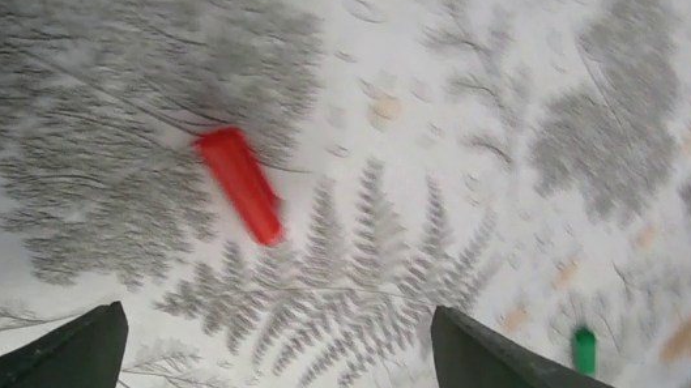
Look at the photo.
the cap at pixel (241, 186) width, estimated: 1.4 centimeters.
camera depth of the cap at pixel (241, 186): 16.5 centimeters.
